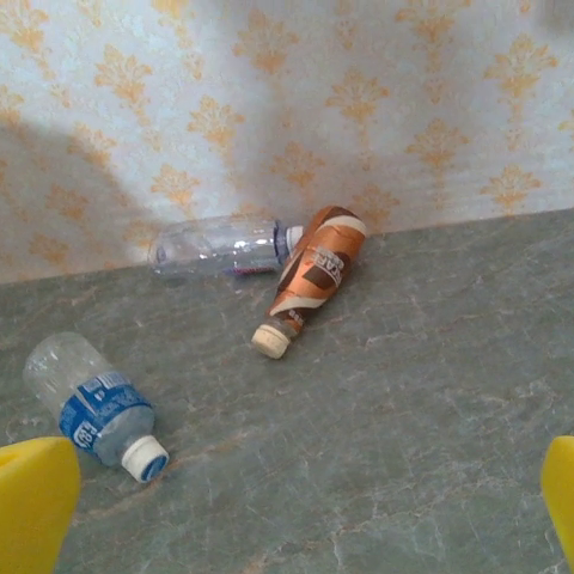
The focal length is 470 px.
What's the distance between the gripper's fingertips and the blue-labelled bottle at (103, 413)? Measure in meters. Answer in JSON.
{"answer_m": 0.333}
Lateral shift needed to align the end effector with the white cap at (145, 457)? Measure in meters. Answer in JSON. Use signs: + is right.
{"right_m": -0.129}
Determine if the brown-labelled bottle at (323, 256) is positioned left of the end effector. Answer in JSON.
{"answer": false}
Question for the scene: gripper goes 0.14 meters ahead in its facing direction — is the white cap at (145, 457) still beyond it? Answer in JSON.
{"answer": true}
